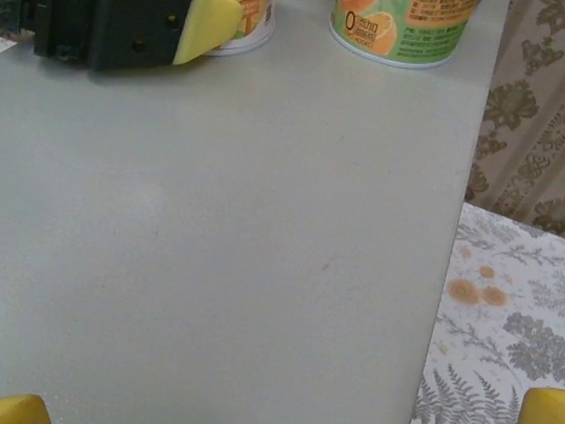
Of the spot at column 370, row 236 and the spot at column 229, row 6, nearest the camera position is the spot at column 370, row 236.
Between the spot at column 535, row 352 and the spot at column 155, row 99, the one that comes first in depth is the spot at column 155, row 99.
Along the camera's viewing axis, the spot at column 287, row 178 is 18.1 cm out.
The spot at column 259, row 308 is at a depth of 14.0 cm.
The z-distance from the camera to the spot at column 78, row 33 is 19.6 cm.
